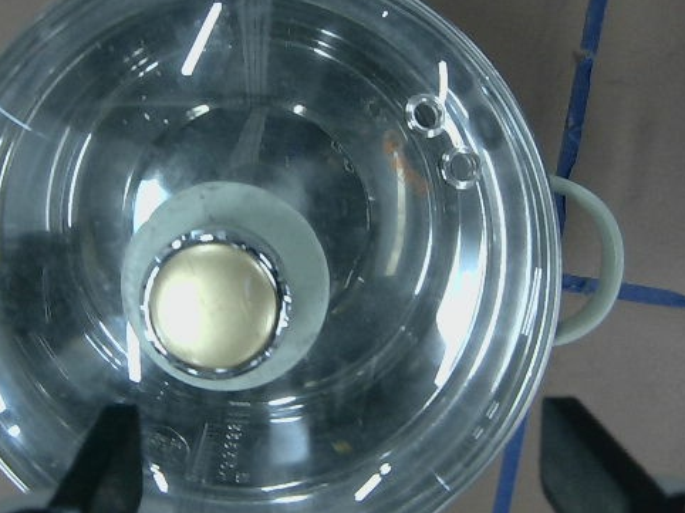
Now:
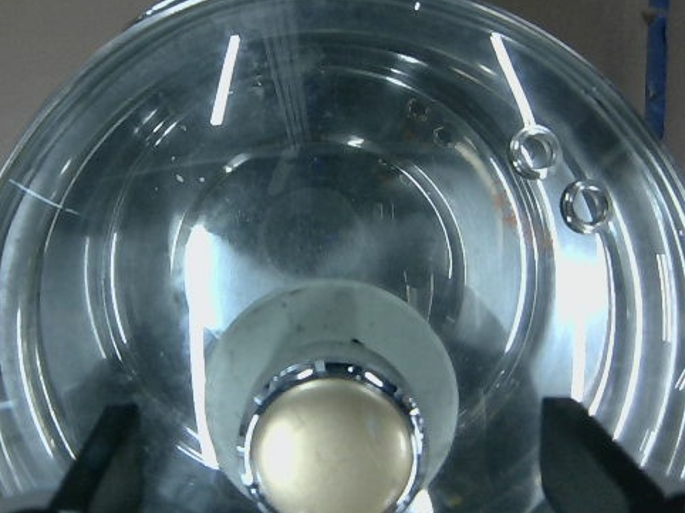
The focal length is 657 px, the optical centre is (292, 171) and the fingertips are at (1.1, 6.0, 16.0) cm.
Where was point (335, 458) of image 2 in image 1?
[214, 305]
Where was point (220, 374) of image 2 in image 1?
[142, 244]
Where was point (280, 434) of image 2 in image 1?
[177, 278]
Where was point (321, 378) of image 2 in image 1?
[219, 243]
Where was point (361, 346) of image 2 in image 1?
[256, 234]
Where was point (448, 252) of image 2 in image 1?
[365, 215]
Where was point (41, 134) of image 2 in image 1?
[33, 35]
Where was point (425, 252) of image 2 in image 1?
[346, 213]
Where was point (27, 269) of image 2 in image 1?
[0, 153]
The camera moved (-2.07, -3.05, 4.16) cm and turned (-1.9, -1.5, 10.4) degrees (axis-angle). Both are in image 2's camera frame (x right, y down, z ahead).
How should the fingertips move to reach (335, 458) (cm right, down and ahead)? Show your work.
In image 1: (214, 305)
Lens distortion: small
With the camera's turn undone = (214, 305) rotated by (1.9, 1.5, -10.4) degrees = (255, 292)
Disparity in y = 292 - 458 = -166 px
Pixels from centre = 292 - 171 = 121 px
Depth = (focal length * move down - pixels from centre * move ahead) / disparity = (657 * (-3.05) - 121 * 4.16) / (-166) = (-2003.85 - 503.36) / (-166) = -2507.21 / (-166) = 15.1 cm
Right of the camera = (x - centre x) * depth / focal length = (335 - 292) * 15.1 / 657 = 1.0 cm
Down from the camera = (y - centre y) * depth / focal length = (458 - 171) * 15.1 / 657 = 6.6 cm
Offset = (right, down, depth) - fingertips = (1.0, 6.6, 15.1) - (1.1, 6.0, 16.0) = (-0.1, 0.6, -0.9) cm
Between the fingers? yes
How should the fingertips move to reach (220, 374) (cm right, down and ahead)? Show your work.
In image 1: (142, 244)
Lens distortion: small
With the camera's turn undone = (142, 244) rotated by (1.9, 1.5, -10.4) degrees = (174, 246)
Disparity in y = 246 - 374 = -128 px
Pixels from centre = 246 - 171 = 75 px
Depth = (focal length * move down - pixels from centre * move ahead) / disparity = (657 * (-3.05) - 75 * 4.16) / (-128) = (-2003.85 - 312) / (-128) = -2315.85 / (-128) = 18.1 cm
Right of the camera = (x - centre x) * depth / focal length = (220 - 292) * 18.1 / 657 = -2.0 cm
Down from the camera = (y - centre y) * depth / focal length = (374 - 171) * 18.1 / 657 = 5.6 cm
Offset = (right, down, depth) - fingertips = (-2.0, 5.6, 18.1) - (1.1, 6.0, 16.0) = (-3.1, -0.4, 2.1) cm
Between the fingers? no
